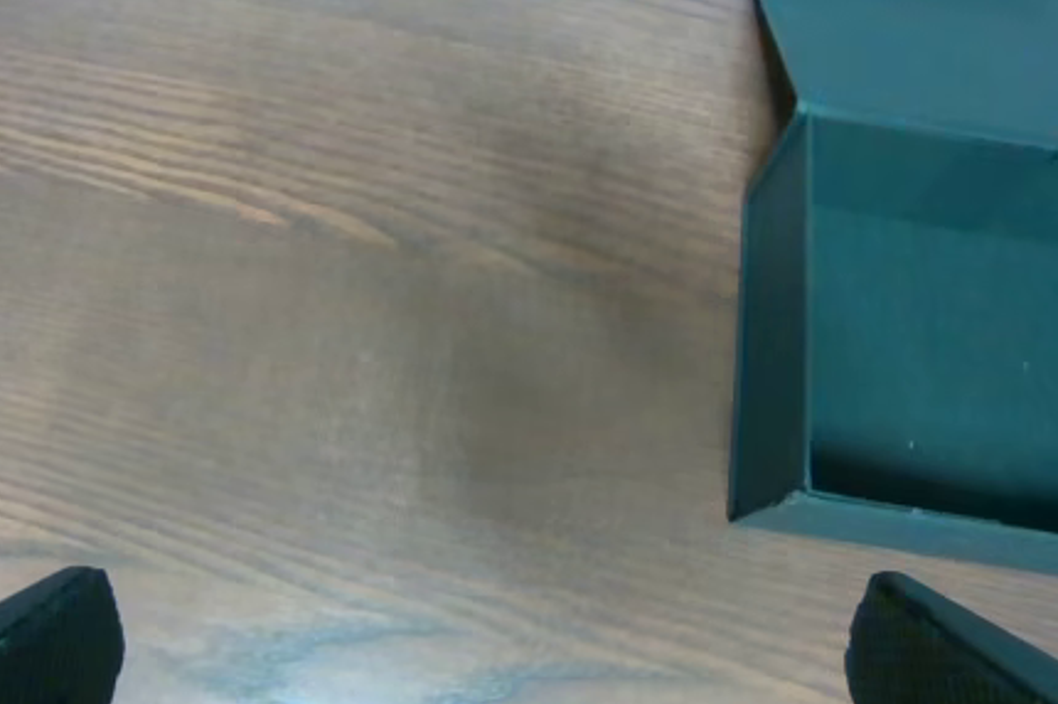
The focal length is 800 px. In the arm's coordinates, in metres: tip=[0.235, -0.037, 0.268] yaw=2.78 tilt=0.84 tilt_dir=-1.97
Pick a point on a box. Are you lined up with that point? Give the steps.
Box: at (1000, 370)
Spot straight below the gripper: (447, 646)
Offset right in the image ≈ 0.282 m
Offset up in the image ≈ 0.134 m
Image right, in the arm's axes = (cos(yaw), sin(yaw)) = (cos(2.78), sin(2.78)) = (-0.935, 0.354)
Image up, in the arm's axes = (-sin(yaw), cos(yaw)) = (-0.354, -0.935)
Move = offset right · image right + offset up · image up = 0.282 · (-0.935, 0.354) + 0.134 · (-0.354, -0.935) = (-0.311, -0.025) m
Goal = tip + move = (0.235, -0.037) + (-0.311, -0.025) = (-0.076, -0.062) m
Length of the move = √((-0.311)² + (-0.025)²) = 0.312 m
Lined up (within 0.02 m)? 0.312 ≥ 0.02, so no
